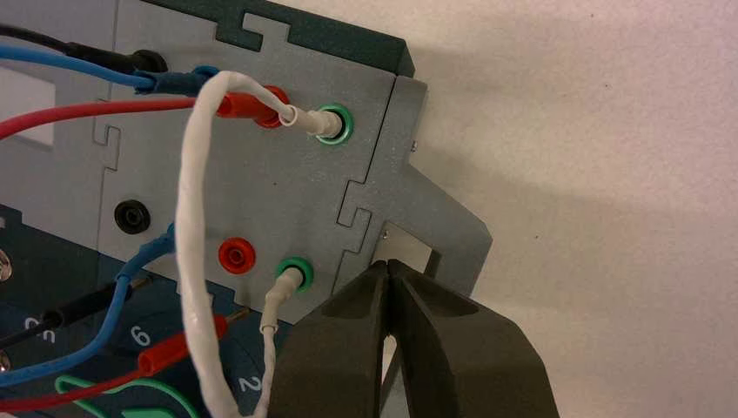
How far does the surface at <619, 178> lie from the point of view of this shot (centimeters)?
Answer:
18.8 cm.
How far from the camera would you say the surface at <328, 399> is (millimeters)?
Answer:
69 mm.
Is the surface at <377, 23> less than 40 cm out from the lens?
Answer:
Yes.
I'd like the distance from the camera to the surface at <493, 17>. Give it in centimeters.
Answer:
18.2 cm.
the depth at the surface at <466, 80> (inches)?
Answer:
7.5 in.
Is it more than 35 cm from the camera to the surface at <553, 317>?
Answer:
No.
